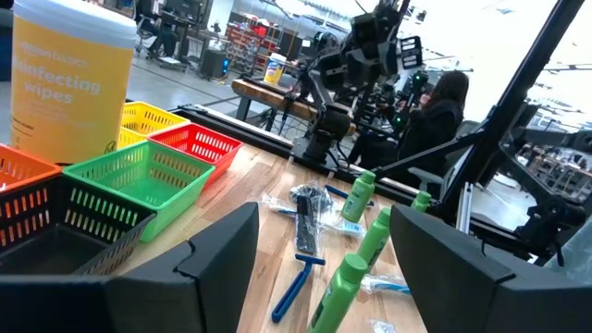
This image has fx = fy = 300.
I'd like the distance from the camera to the spot at pixel 89,55.
(A) 31 centimeters
(B) 20 centimeters
(A) 31 centimeters
Which is further into the scene, the spot at pixel 222,184 or the spot at pixel 390,310?
(A) the spot at pixel 390,310
(B) the spot at pixel 222,184
(B) the spot at pixel 222,184
Depth to the spot at pixel 346,207, please.
(A) 24 centimeters
(B) 111 centimeters
(C) 52 centimeters
(D) 11 centimeters
(C) 52 centimeters
Looking from the camera, how much further away is the spot at pixel 531,46 than the spot at pixel 164,178?
(A) 23 centimeters
(B) 4 centimeters
(C) 7 centimeters
(D) 13 centimeters
(A) 23 centimeters
